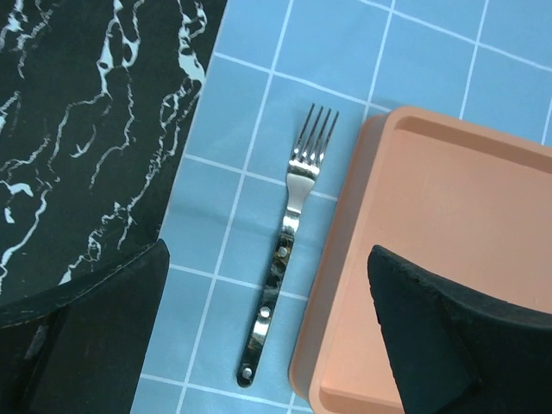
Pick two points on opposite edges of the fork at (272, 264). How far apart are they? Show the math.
Physical size ≈ 21.5 cm
Opposite edges: (236, 378), (323, 108)
Size in the image = sqrt((323 - 236)^2 + (378 - 108)^2) = 284 px
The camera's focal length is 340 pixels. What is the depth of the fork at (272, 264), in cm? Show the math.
Depth = focal length * physical size / size in the image = 340 * 21.5 / 284 = 25.7 cm
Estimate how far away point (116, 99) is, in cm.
24.7
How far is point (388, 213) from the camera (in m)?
0.258
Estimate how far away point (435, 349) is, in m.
0.089
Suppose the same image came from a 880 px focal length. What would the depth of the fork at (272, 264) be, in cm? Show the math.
Depth = focal length * physical size / size in the image = 880 * 21.5 / 284 = 66.6 cm
